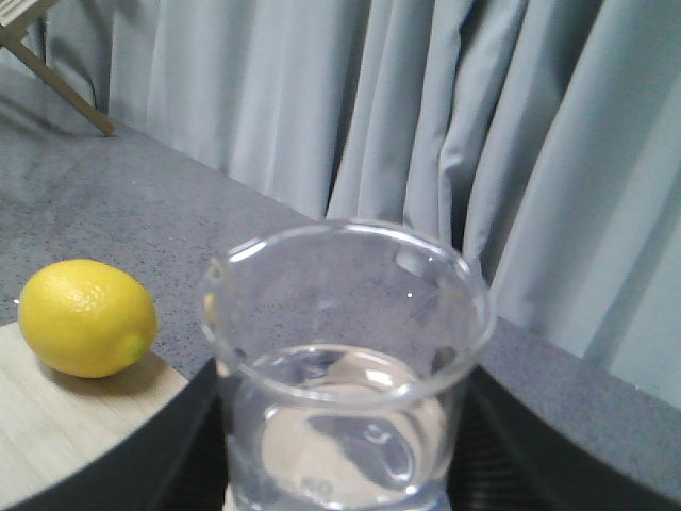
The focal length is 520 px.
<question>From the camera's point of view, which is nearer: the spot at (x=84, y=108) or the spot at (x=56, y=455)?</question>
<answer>Between the spot at (x=84, y=108) and the spot at (x=56, y=455), the lens is nearest to the spot at (x=56, y=455).</answer>
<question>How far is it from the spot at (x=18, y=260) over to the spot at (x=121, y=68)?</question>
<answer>The distance of the spot at (x=18, y=260) from the spot at (x=121, y=68) is about 0.513 meters.</answer>
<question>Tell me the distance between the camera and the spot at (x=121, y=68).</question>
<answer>The spot at (x=121, y=68) sits 0.859 meters from the camera.</answer>
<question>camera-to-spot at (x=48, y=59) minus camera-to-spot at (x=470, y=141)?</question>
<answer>The spot at (x=48, y=59) is farther from the camera than the spot at (x=470, y=141) by 0.448 meters.</answer>
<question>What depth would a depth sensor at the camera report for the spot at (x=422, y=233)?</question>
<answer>The distance between the lens and the spot at (x=422, y=233) is 0.583 meters.</answer>
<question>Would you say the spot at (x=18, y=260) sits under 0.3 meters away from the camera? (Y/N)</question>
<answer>N</answer>
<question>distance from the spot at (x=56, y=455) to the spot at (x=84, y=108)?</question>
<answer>The distance from the spot at (x=56, y=455) to the spot at (x=84, y=108) is 0.635 meters.</answer>
